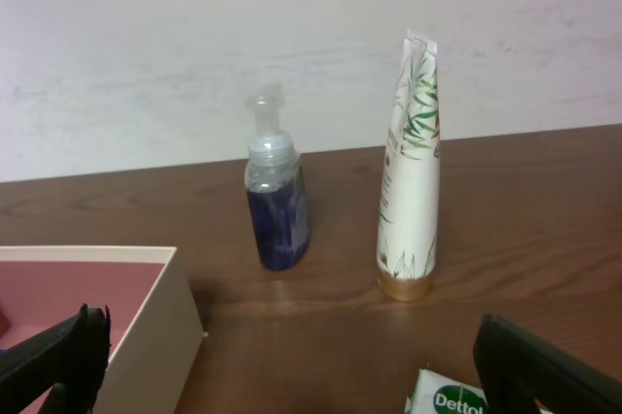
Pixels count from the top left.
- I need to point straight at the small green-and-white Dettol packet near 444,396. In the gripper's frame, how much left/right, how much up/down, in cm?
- The gripper should go 8.9 centimetres right and 12.0 centimetres down.
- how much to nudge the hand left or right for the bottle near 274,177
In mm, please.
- For the bottle near 274,177: 15 millimetres left.
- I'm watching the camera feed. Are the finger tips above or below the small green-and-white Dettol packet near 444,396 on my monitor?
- In the photo, the finger tips are above the small green-and-white Dettol packet near 444,396.
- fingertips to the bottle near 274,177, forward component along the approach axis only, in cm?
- Still 23.5 centimetres.
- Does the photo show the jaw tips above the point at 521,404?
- Yes.
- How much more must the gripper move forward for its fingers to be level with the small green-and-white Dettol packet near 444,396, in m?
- 0.079 metres ahead.
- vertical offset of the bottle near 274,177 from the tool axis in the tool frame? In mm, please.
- The gripper's vertical error to the bottle near 274,177, expressed in its own frame, is 42 millimetres down.
